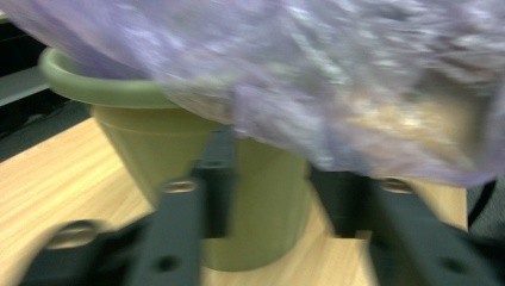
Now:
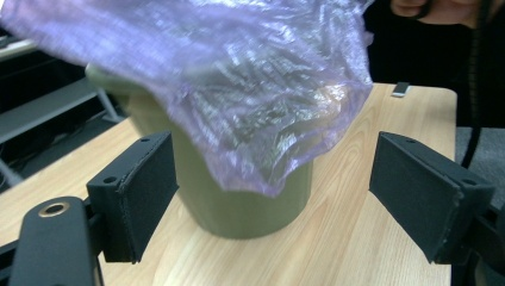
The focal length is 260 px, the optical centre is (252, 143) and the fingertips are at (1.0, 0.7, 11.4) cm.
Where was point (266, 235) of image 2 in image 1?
[256, 268]
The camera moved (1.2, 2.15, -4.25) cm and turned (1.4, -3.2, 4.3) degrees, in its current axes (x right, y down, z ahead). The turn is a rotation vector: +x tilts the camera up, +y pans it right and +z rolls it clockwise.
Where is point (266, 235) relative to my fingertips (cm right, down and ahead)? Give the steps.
Same point in image 1: (256, 268)
Lens distortion: small
Without the rotation = (256, 268) rotated by (-1.4, 3.2, -4.3) degrees = (280, 275)
Disparity in y = 275 - 235 = 40 px
Pixels from centre = 275 - 143 = 132 px
Depth = (focal length * move down - pixels from centre * move ahead) / disparity = (260 * 2.15 - 132 * (-4.25)) / 40 = (559 - (-561)) / 40 = 1120 / 40 = 28.0 cm
Right of the camera = (x - centre x) * depth / focal length = (266 - 252) * 28.0 / 260 = 1.5 cm
Down from the camera = (y - centre y) * depth / focal length = (235 - 143) * 28.0 / 260 = 9.9 cm
From the fingertips = (right, down, depth) - fingertips = (1.5, 9.9, 28.0) - (1.0, 0.7, 11.4) = (0.5, 9.2, 16.6) cm
Between the fingers? no
